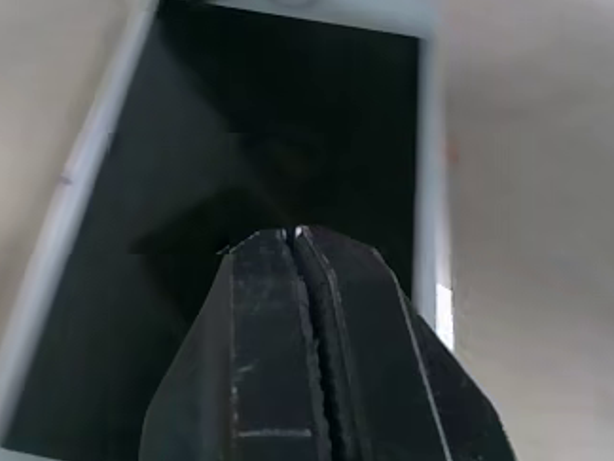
Could you check if pixel (290,338) is closer to the camera than 5 cm? Write 1 for yes and 0 for no.

0

Report the depth value at pixel (592,65). Answer in centimeters.

17.2 cm

Length of the straight line joining pixel (18,285) and pixel (290,338) in centimeters?

5.2 cm

Find the depth of pixel (18,285). Answer in centimeters.

10.3 cm

Would you say pixel (448,408) or pixel (351,103) is farther from the camera?

pixel (351,103)

Quick one: depth of pixel (133,23) in centimeters?

13.6 cm

From the viewpoint of this shot, is pixel (414,245) under 20 cm away? Write 1 for yes and 0 for no.

1

